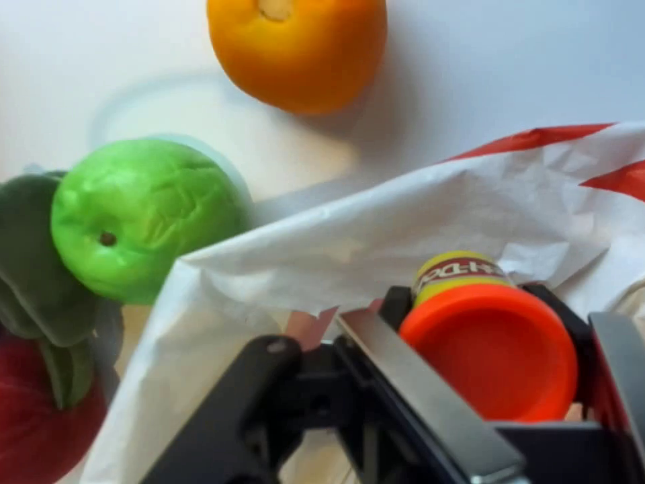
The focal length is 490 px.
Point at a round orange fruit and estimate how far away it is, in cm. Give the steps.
Position in the image: (306, 53)
Edge pixels: (217, 57), (382, 57)
Size in the image = 382 − 217 = 165 px
Actual size ≈ 7.0 cm
Distance from the camera = focal length × actual size / size in the image = 490 × 7.0 / 165 = 20.8 cm
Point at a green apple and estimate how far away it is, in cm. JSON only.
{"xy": [145, 214], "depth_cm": 20.2}
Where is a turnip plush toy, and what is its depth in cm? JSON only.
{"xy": [18, 409], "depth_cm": 24.2}
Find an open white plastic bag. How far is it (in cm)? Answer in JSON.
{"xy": [361, 235], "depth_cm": 19.2}
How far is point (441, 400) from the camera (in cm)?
9.0
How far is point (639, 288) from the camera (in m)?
0.211
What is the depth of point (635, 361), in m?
0.099
